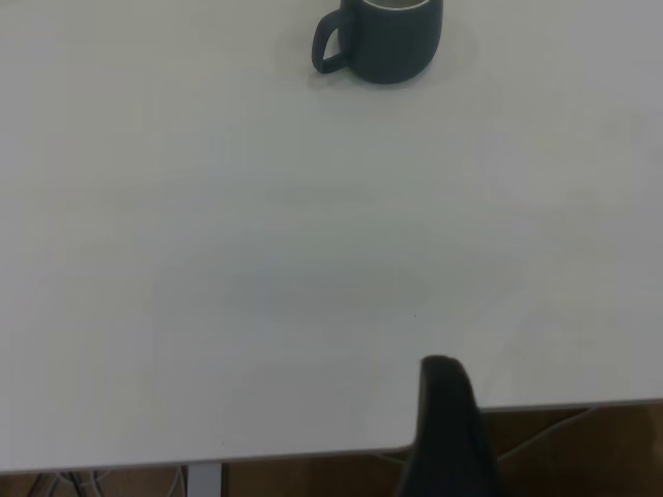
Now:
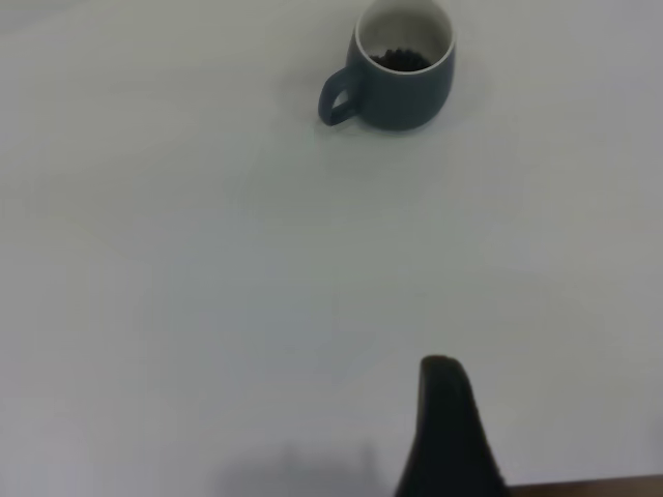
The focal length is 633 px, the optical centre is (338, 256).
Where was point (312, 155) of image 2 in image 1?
[305, 105]
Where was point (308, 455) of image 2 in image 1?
[297, 381]
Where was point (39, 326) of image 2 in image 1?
[27, 257]
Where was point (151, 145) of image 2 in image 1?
[148, 95]
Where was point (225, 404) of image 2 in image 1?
[213, 332]
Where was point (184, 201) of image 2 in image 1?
[179, 145]
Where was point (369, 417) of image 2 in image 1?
[360, 346]
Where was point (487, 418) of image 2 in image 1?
[481, 347]
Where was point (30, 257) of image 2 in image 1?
[23, 194]
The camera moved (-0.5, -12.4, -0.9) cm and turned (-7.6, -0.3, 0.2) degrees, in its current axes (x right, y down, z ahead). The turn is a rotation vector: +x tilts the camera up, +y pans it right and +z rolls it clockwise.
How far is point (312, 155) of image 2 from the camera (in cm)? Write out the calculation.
In image 1: (305, 105)
Lens distortion: small
Without the rotation = (305, 105) rotated by (7.6, 0.3, -0.2) degrees = (306, 13)
Shift in y = 13 - 155 = -142 px
Pixels from centre = 13 - 256 = -243 px
Depth = (focal length * move down - pixels from centre * move ahead) / shift = (633 * (-12.4) - (-243) * (-0.9)) / (-142) = (-7849.2 - 218.7) / (-142) = -8067.9 / (-142) = 56.8 cm
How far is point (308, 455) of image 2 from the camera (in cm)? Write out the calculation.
In image 1: (297, 381)
Lens distortion: small
Without the rotation = (297, 381) rotated by (7.6, 0.3, -0.2) degrees = (301, 296)
Shift in y = 296 - 455 = -159 px
Pixels from centre = 296 - 256 = 40 px
Depth = (focal length * move down - pixels from centre * move ahead) / shift = (633 * (-12.4) - 40 * (-0.9)) / (-159) = (-7849.2 - (-36)) / (-159) = -7813.2 / (-159) = 49.1 cm
